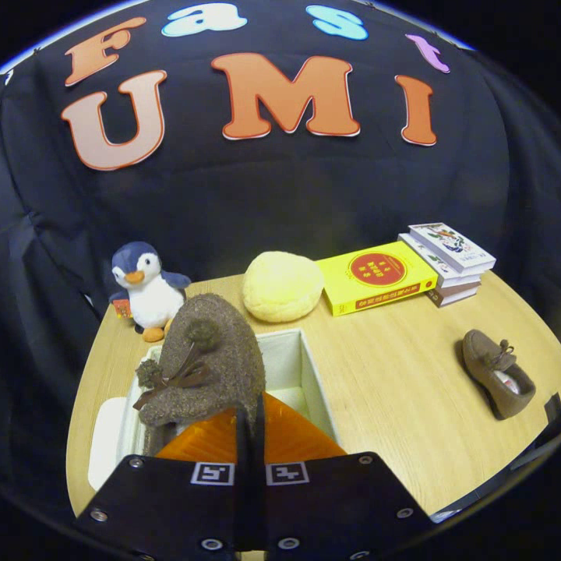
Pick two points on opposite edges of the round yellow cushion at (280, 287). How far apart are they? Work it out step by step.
True size: about 15.4 cm
Endpoints: (243, 287), (322, 287)
Size in the image = 322 - 243 = 79 px
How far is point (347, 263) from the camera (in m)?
0.58
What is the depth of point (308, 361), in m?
0.27
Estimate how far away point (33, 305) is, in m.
0.59
